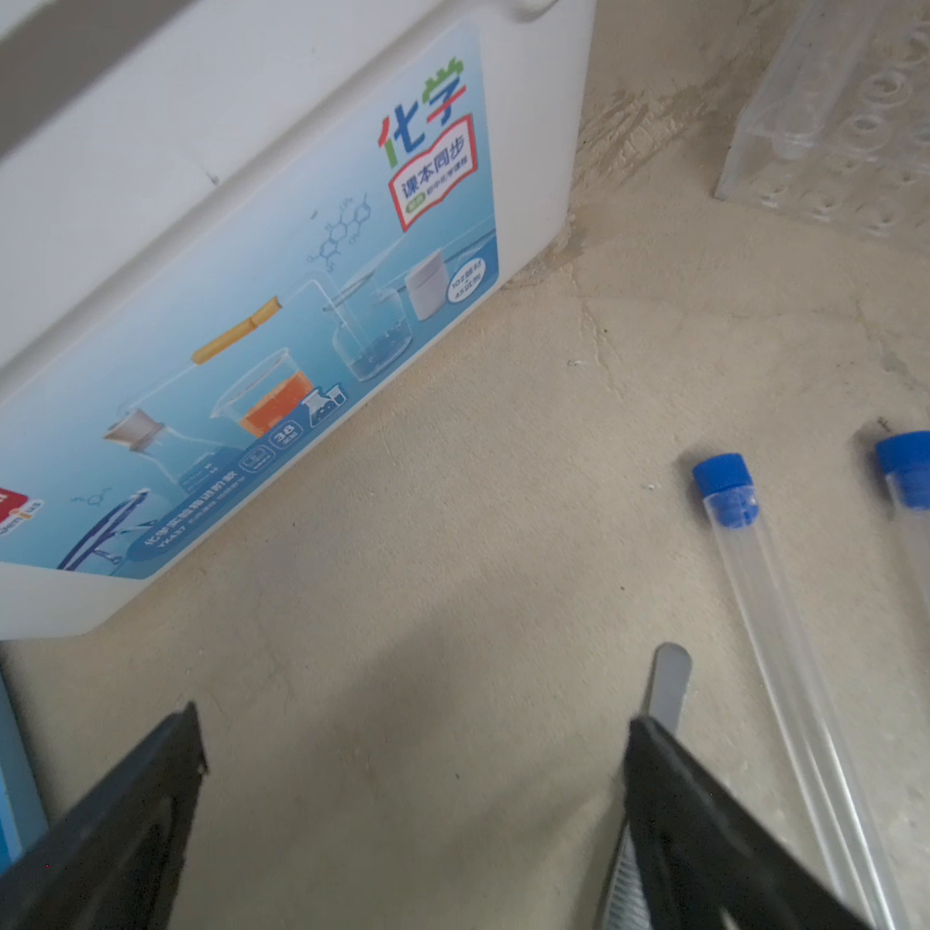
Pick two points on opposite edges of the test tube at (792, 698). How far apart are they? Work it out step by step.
True span ≈ 1.5 cm
Edges: (772, 705), (824, 687)
Span in pixels = √((824 - 772)² + (705 - 687)²) = 55 px
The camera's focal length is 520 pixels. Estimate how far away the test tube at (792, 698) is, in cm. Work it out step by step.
Distance from the camera = focal length · true span / span in pixels = 520 · 1.5 / 55 = 14.2 cm
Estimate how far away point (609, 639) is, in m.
0.172
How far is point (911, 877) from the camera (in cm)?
13.6
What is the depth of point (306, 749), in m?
0.185
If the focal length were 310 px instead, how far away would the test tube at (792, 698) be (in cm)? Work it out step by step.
Distance from the camera = focal length · true span / span in pixels = 310 · 1.5 / 55 = 8.5 cm
